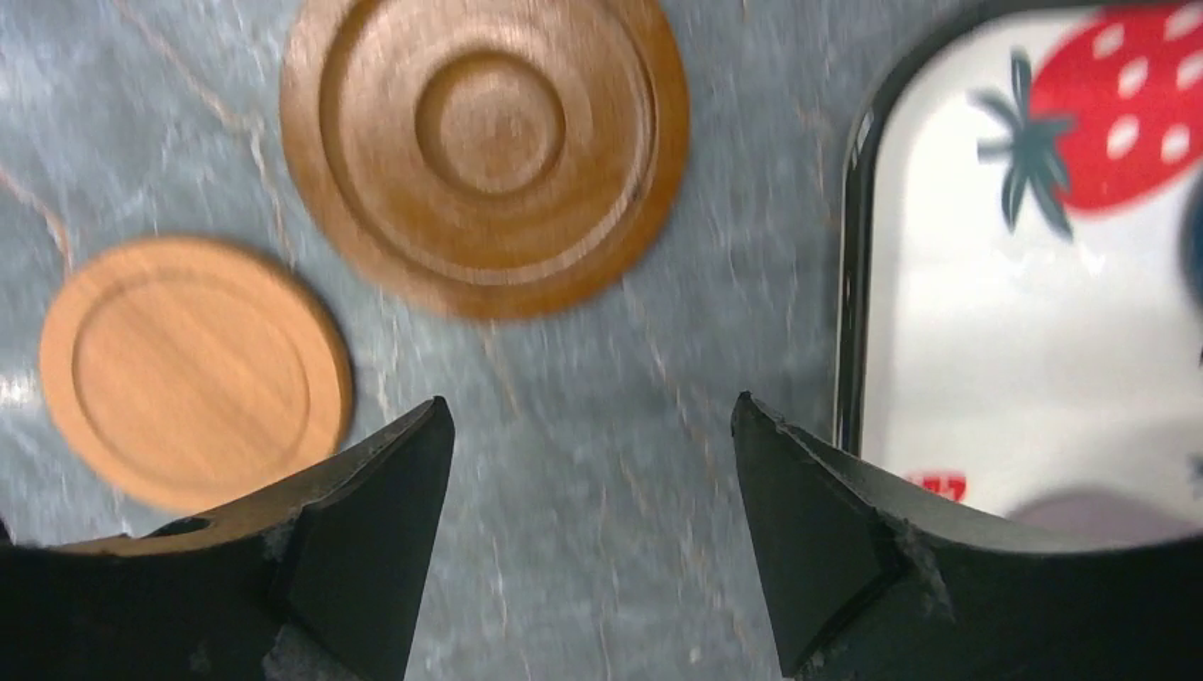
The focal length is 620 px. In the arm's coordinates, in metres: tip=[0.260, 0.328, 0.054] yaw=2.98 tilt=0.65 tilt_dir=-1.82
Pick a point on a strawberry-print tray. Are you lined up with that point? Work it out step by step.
Strawberry-print tray: pixel (1020, 386)
Spot straight below the gripper: (584, 361)
Error right in the image ≈ 0.141 m
Error up in the image ≈ -0.008 m
Image right, in the arm's axes = (cos(yaw), sin(yaw)) = (cos(2.98), sin(2.98)) = (-0.987, 0.161)
Image up, in the arm's axes = (-sin(yaw), cos(yaw)) = (-0.161, -0.987)
Move = error right × image right + error up × image up = 0.141 × (-0.987, 0.161) + (-0.008) × (-0.161, -0.987) = (-0.138, 0.031) m
New position = tip + move = (0.260, 0.328) + (-0.138, 0.031) = (0.122, 0.359) m
Distance to move = √((-0.138)² + 0.031²) = 0.141 m
Lined up (within 0.02 m)? 0.141 ≥ 0.02, so no
